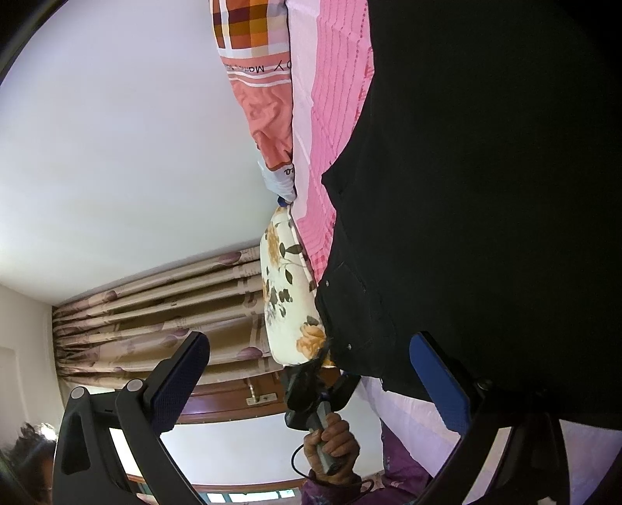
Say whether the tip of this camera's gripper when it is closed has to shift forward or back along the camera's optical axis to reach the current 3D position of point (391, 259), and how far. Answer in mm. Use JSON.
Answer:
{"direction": "forward", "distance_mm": 50}

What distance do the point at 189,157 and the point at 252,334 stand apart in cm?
91.7

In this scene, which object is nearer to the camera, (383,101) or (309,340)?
(383,101)

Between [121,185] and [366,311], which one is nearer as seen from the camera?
[366,311]

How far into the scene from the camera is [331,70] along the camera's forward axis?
19.8 centimetres

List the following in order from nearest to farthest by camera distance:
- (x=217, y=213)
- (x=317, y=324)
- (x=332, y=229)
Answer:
(x=332, y=229) → (x=317, y=324) → (x=217, y=213)

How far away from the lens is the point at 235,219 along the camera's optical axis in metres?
1.073

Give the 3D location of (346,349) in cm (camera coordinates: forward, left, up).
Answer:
(39.0, -6.3, -14.5)

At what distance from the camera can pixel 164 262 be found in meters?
1.223

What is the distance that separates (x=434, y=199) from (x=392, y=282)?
0.094 m

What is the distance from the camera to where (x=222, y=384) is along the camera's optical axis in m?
1.226

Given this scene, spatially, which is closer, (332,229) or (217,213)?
(332,229)

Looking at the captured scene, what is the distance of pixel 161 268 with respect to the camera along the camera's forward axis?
50.02 inches

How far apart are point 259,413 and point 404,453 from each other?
121.4 cm

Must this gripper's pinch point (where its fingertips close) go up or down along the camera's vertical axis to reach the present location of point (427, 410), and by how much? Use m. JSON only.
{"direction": "down", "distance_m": 0.095}

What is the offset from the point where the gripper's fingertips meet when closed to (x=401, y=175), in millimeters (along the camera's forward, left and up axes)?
(3, -55, 91)

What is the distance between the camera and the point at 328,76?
0.210 m

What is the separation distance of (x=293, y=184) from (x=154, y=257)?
37.90 inches

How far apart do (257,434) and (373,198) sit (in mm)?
1466

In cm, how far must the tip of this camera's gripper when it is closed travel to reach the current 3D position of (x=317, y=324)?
66.2

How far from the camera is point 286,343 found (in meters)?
0.893

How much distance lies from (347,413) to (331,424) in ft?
3.595

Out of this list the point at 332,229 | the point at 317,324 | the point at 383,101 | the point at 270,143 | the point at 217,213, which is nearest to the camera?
the point at 383,101

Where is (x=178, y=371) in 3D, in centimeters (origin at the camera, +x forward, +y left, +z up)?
(7.5, 5.1, -4.1)

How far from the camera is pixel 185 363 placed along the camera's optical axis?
0.266 feet

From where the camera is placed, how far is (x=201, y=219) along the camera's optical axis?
39.29 inches

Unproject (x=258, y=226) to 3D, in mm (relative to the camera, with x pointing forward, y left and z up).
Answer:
(1192, 265, 193)
